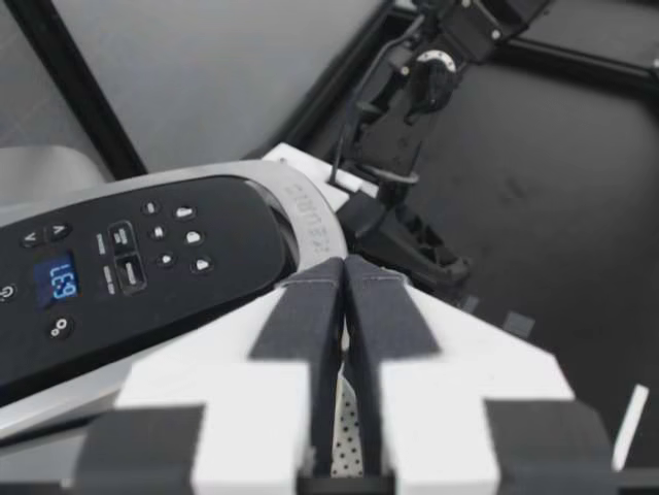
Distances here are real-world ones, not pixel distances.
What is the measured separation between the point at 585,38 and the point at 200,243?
0.635 m

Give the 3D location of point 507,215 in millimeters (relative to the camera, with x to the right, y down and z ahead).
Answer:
(153, -28, 643)

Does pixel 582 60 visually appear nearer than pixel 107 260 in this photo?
No

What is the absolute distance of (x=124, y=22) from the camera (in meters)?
0.481

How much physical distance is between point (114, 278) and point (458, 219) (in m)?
0.429

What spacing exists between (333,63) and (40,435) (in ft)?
1.989

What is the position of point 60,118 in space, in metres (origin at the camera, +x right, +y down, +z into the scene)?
(-0.203, -0.088, 0.460)

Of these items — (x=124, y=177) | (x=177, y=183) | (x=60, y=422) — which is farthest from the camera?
(x=124, y=177)

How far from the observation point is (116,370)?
252 millimetres

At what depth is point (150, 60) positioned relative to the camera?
1.700 ft

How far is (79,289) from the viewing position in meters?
0.268

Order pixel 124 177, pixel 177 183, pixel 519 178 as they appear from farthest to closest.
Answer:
pixel 519 178, pixel 124 177, pixel 177 183

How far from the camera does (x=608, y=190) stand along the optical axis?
642 mm

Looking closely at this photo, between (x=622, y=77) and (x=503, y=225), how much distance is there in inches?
9.23

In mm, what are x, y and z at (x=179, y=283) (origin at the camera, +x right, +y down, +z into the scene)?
(-70, 16, 270)

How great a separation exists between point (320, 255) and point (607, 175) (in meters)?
0.456

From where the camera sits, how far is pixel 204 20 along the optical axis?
1.826 ft

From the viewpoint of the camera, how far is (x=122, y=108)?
0.507m

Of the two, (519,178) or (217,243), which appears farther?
(519,178)

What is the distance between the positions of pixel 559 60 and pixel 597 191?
7.15 inches

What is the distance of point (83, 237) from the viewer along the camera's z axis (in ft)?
0.937

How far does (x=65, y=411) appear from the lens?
244 millimetres
